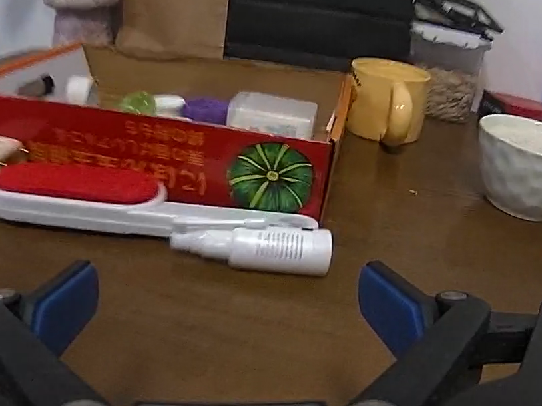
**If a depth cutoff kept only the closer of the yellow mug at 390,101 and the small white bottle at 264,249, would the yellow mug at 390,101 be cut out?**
yes

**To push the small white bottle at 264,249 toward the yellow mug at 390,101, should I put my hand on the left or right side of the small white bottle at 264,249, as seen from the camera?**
left

